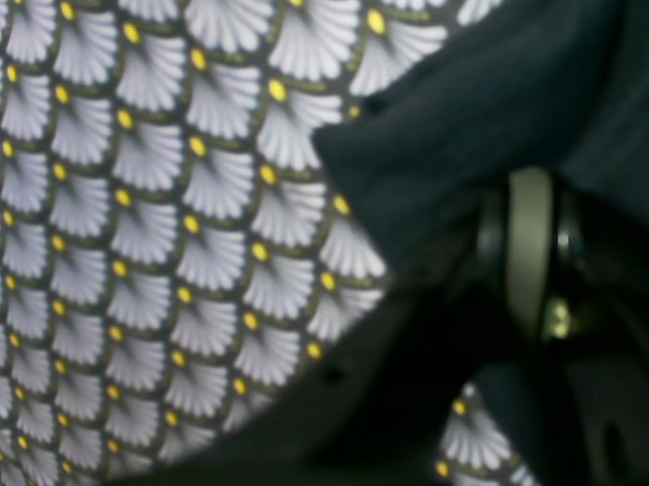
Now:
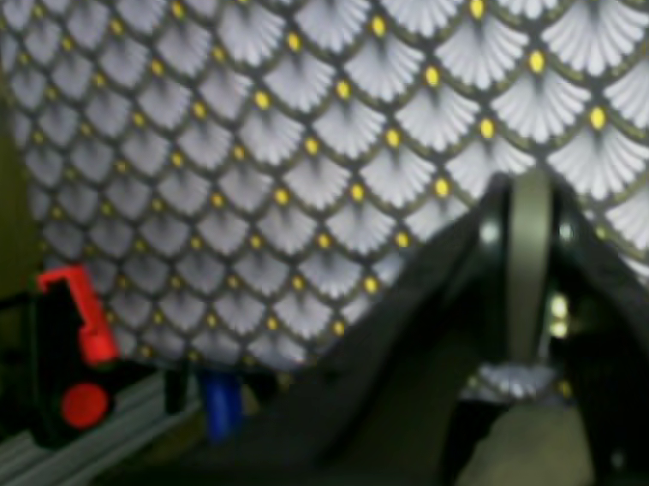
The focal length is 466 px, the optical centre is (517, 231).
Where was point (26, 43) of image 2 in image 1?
out of view
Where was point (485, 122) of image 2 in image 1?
[165, 411]
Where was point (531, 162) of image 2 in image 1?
[213, 430]
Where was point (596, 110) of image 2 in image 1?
[233, 378]
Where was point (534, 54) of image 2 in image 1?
[169, 350]
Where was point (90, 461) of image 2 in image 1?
out of view
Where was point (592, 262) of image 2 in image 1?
on the gripper
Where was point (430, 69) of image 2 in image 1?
[106, 384]
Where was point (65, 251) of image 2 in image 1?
out of view
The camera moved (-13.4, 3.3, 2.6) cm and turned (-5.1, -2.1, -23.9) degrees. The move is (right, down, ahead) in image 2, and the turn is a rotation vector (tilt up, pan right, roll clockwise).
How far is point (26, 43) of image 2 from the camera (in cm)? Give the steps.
Same point in image 1: out of view, so can't triangulate
Depth by eye ≈ 22.7 cm
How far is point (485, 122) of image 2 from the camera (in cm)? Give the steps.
Same point in image 1: (165, 411)
Lens distortion: small
With the camera's turn undone = (165, 411) rotated by (5.1, 2.1, 23.9) degrees = (164, 216)
Parallax in x = 164 − 485 = -321 px
Pixels from centre = 164 − 517 = -353 px
Depth = (focal length × move right − pixels from centre × move ahead) ÷ parallax = (466 × (-13.4) − (-353) × 2.6) ÷ (-321) = (-6244.4 − (-917.8)) ÷ (-321) = -5326.6 ÷ (-321) = 16.6 cm
